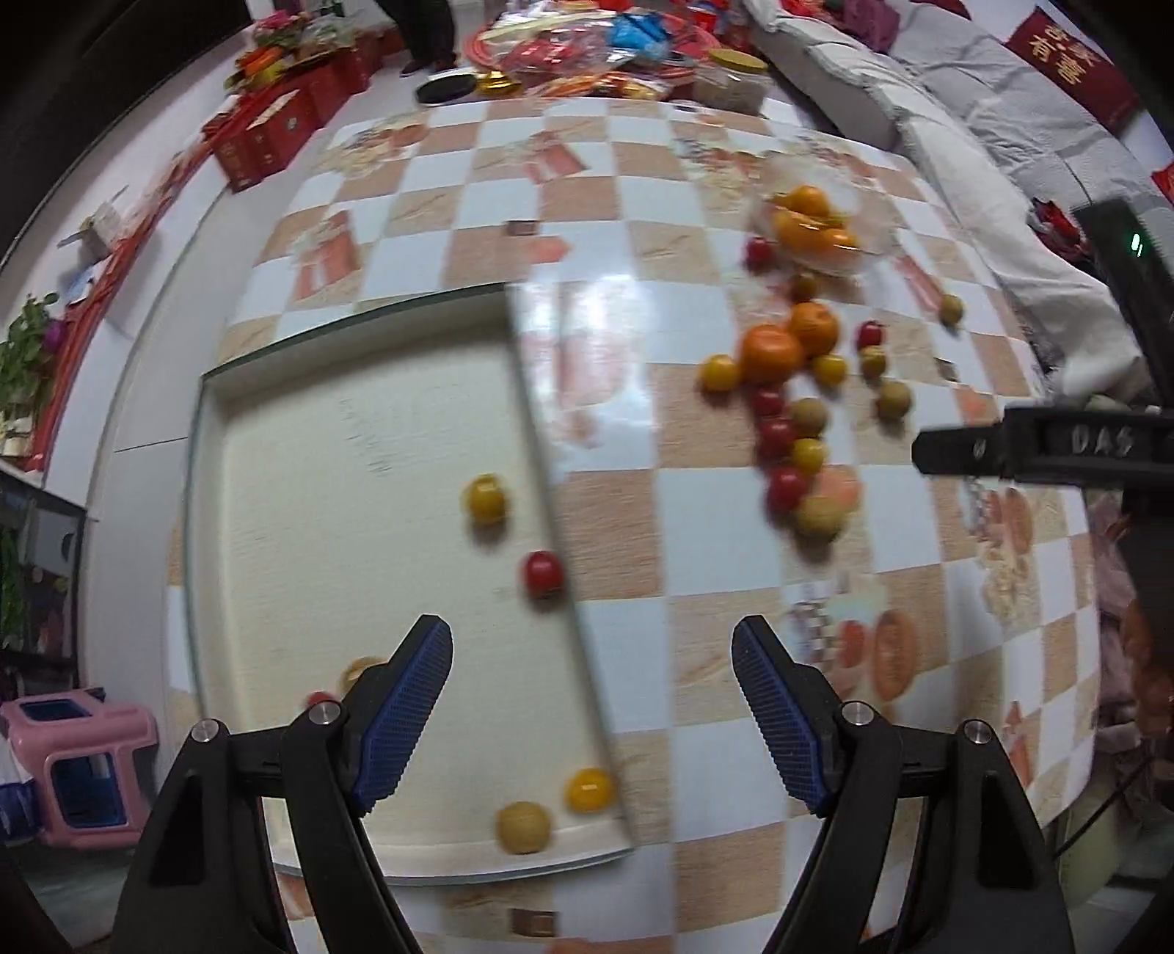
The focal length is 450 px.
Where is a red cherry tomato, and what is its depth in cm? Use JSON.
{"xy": [544, 573], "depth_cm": 20.0}
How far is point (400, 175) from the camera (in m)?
0.306
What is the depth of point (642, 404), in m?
0.245
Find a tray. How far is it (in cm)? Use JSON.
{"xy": [213, 456], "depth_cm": 21.4}
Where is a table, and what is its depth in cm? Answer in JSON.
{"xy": [632, 529], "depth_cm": 22.5}
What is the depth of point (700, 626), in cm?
21.3
